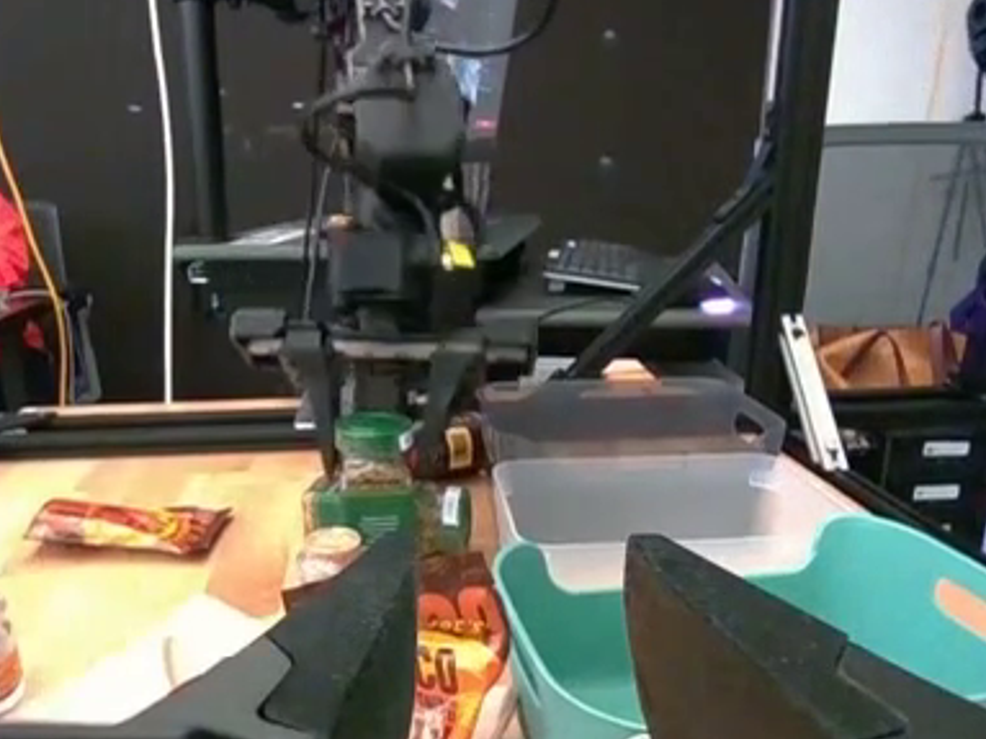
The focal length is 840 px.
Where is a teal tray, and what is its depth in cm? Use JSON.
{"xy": [920, 603], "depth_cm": 38.0}
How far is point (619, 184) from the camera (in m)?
3.248
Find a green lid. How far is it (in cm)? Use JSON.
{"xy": [372, 433], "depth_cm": 46.9}
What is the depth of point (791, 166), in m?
0.726
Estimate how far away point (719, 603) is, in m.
0.082
